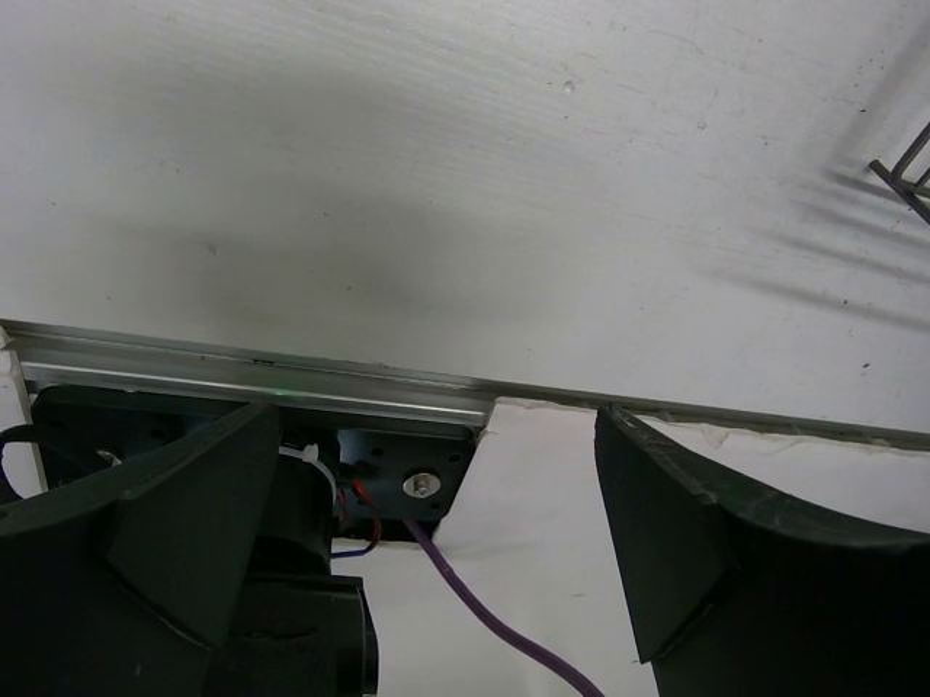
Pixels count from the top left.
### Please say distance from gripper finger tip until the dull silvery metal rail at 55,356. I need it in inches. Roughly is fine.
7 inches

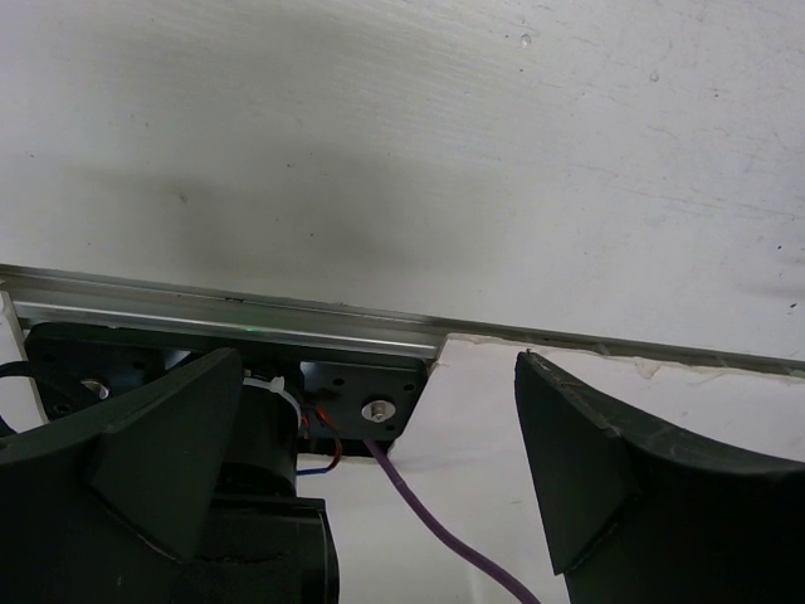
### Please say distance from gripper finger tip until the dull silvery metal rail at 43,295. I need it in inches. Roughly is fine.
7 inches

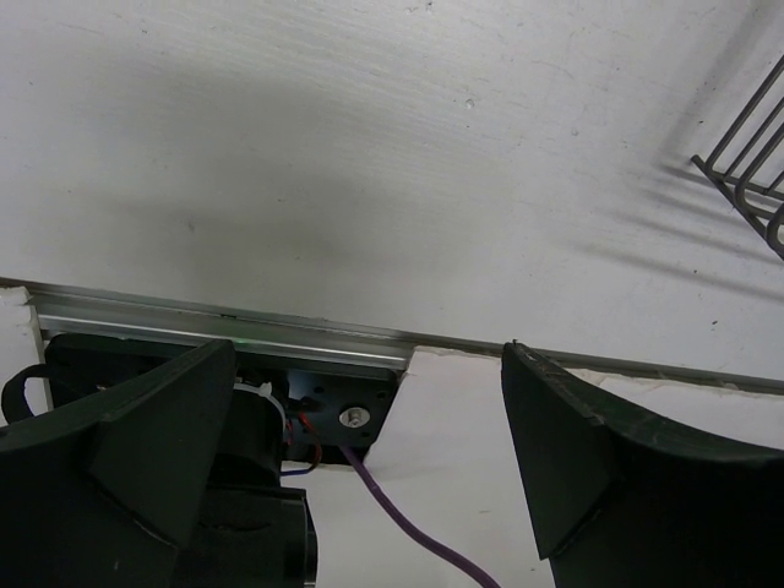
### Please say distance from gripper finger tip until the dull silvery metal rail at 82,311. I need it in inches. Roughly is fine.
7 inches

